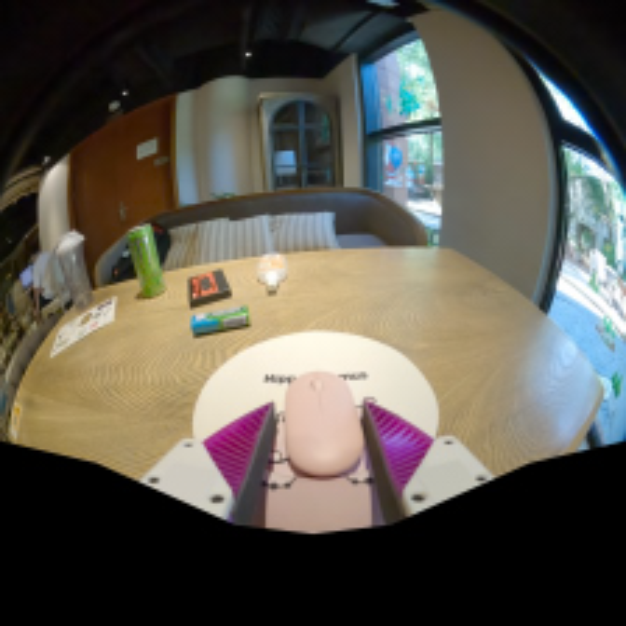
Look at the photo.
Input: What distance separates the spot at (398, 244) from the camera?
Output: 1129 millimeters
Input: Find the distance between the spot at (127, 373) and the camera.
Output: 243 millimeters
Input: What's the range from the camera to the spot at (255, 152)?
Output: 2263 millimeters
Input: At what distance from the camera does the spot at (423, 490) appear?
Output: 61 millimeters
Input: At what distance from the camera does the spot at (255, 375) appear?
Output: 245 millimeters
Input: Checking: how far is the spot at (185, 280) from my camera right now?
Output: 482 millimeters
Input: How far is the spot at (152, 280) from where the picture was taken?
Output: 414 millimeters
